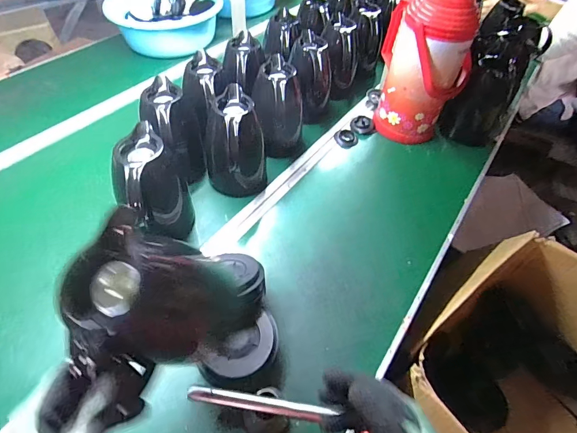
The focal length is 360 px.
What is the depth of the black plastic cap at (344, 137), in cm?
93.6
